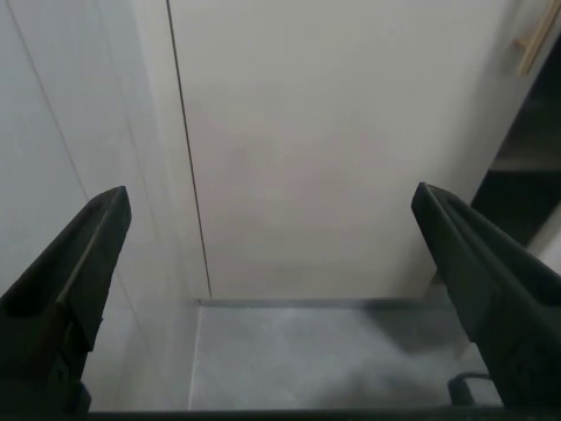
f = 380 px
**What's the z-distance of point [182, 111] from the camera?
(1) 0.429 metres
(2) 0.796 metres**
(1)

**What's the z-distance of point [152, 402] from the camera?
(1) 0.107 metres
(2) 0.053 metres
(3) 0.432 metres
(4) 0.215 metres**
(3)

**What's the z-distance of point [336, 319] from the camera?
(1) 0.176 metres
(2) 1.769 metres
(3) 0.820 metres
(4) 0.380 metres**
(3)

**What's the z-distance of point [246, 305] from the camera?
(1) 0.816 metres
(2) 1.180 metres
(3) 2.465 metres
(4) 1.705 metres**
(1)

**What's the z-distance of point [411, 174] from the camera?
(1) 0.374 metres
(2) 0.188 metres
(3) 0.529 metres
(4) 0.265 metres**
(3)

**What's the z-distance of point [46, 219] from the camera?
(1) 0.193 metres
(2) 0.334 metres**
(1)

